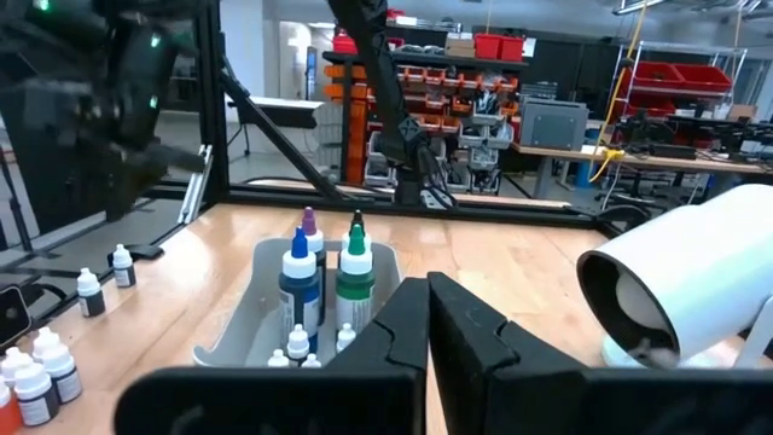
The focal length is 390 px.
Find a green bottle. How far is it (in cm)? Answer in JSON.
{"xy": [355, 278], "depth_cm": 33.0}
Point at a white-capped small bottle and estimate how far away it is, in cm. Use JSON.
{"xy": [125, 273], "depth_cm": 43.1}
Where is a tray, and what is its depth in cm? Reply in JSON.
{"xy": [248, 342], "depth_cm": 34.3}
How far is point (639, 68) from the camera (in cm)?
362.4
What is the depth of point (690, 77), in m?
3.56
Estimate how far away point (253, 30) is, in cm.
408.2
